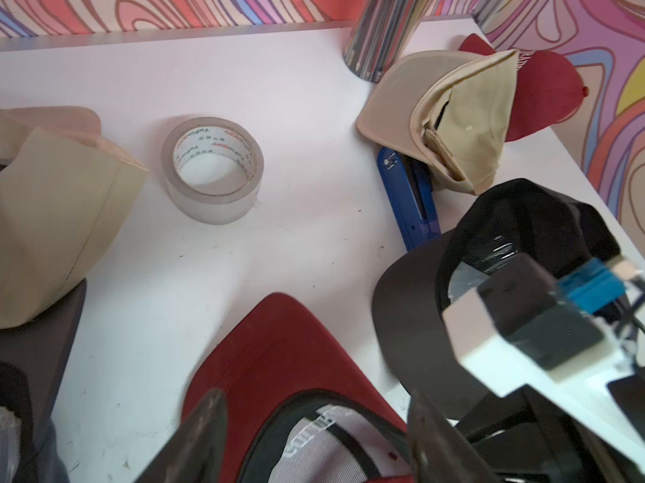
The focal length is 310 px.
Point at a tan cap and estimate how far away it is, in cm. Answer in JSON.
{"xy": [437, 110], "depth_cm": 42.2}
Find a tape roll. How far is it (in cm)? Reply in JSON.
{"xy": [206, 202], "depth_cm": 29.2}
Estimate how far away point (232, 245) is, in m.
0.330
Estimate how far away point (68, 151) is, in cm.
21.7
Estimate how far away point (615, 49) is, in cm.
55.5
